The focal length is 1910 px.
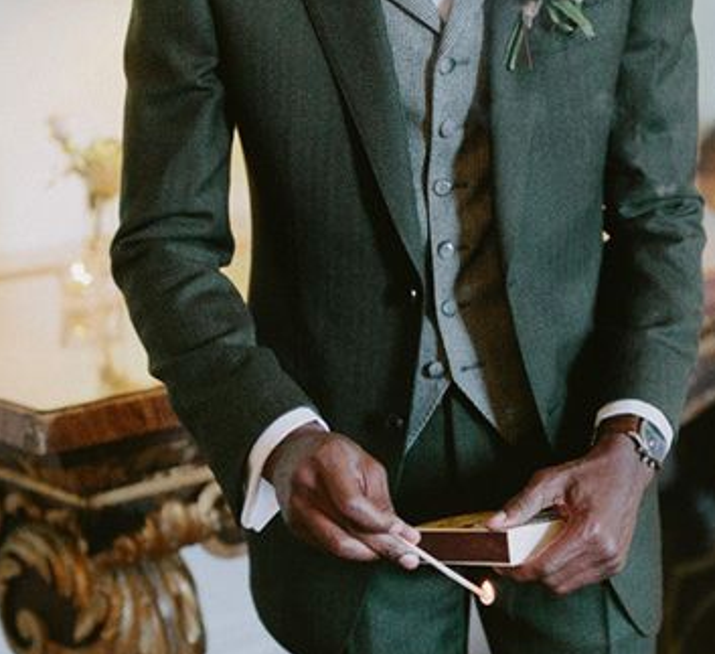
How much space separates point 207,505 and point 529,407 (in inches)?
28.0

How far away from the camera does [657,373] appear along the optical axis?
6.59 feet

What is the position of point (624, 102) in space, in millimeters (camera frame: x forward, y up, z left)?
(2042, 240, -286)

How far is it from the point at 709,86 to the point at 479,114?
242cm

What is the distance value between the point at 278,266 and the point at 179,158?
0.53 feet

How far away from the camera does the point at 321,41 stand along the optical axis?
6.38ft

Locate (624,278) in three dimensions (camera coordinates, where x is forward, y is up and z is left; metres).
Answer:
(2.09, 0.05, -0.29)

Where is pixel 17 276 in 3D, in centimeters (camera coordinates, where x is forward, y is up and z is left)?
(314, 8, 55)

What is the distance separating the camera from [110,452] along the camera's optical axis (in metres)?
2.45

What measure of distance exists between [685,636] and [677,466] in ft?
1.25

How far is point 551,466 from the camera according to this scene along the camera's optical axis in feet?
6.45

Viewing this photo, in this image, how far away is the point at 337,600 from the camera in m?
1.98

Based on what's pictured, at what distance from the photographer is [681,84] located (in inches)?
81.6

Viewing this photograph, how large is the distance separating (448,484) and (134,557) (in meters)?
0.66

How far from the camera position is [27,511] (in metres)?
2.57

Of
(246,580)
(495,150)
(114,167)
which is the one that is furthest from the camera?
(246,580)

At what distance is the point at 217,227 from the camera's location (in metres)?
2.01

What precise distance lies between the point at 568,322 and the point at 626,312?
8cm

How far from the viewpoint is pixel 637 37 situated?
2.04 metres

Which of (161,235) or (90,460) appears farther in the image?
(90,460)

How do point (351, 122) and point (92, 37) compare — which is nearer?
point (351, 122)

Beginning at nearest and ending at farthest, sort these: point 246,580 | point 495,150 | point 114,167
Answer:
point 495,150 < point 114,167 < point 246,580

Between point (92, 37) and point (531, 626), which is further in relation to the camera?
point (92, 37)
